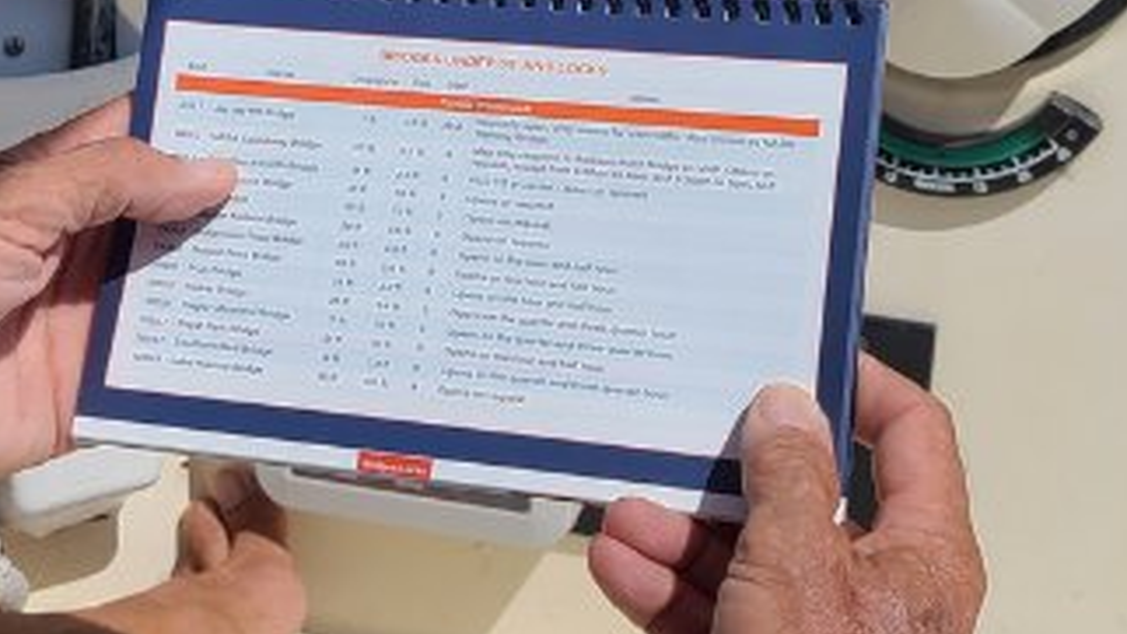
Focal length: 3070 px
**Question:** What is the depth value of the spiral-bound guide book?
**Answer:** 92.7 cm.

